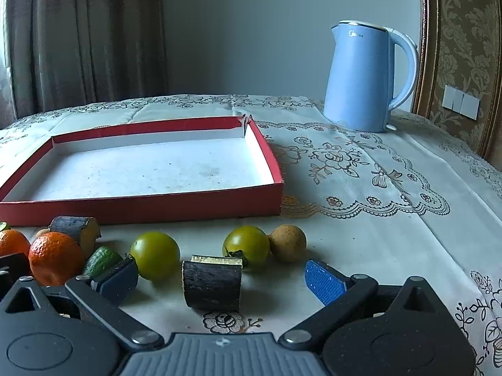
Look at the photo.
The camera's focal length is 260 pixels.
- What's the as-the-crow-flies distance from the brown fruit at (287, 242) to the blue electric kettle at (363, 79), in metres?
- about 0.430 m
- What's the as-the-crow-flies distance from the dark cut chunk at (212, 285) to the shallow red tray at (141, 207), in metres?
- about 0.104 m
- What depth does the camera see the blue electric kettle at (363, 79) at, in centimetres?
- about 42.2 cm
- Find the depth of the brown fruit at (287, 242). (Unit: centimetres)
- about 18.3 cm
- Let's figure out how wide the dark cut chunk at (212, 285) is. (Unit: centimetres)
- about 3.4 cm
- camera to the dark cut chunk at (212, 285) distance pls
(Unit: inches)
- about 5.7 in
